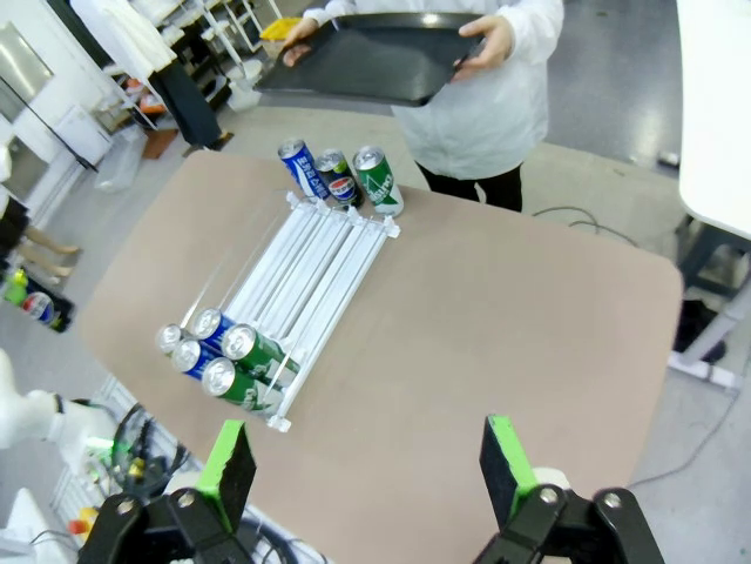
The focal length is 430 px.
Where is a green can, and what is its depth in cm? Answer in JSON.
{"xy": [371, 165], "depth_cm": 63.1}
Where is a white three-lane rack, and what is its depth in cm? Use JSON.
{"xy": [293, 296], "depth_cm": 71.4}
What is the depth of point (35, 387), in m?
2.278
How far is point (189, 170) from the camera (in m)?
1.033
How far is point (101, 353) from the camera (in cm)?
83.6
